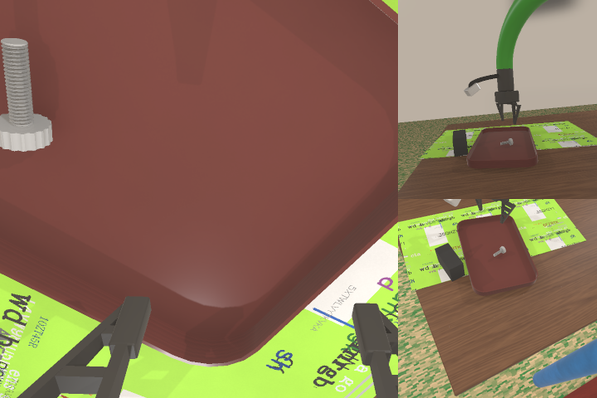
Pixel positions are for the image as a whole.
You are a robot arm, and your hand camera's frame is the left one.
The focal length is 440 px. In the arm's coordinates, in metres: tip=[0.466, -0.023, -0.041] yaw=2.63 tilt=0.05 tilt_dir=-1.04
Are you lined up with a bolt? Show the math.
Bolt: at (21, 116)
Spot straight below the gripper: (258, 237)
Error right in the picture ≈ -0.082 m
Error up in the picture ≈ 0.055 m
Picture right, in the arm's axes = (cos(yaw), sin(yaw)) = (cos(2.63), sin(2.63)) = (-0.872, 0.490)
Picture up, in the arm's axes = (-sin(yaw), cos(yaw)) = (-0.490, -0.872)
Move = error right × picture right + error up × picture up = -0.082 × (-0.872, 0.490) + 0.055 × (-0.490, -0.872) = (0.045, -0.088) m
New position = tip + move = (0.466, -0.023) + (0.045, -0.088) = (0.511, -0.111) m
Distance to move = √(0.045² + (-0.088)²) = 0.099 m
Lined up (within 0.02 m)? 0.099 ≥ 0.02, so no
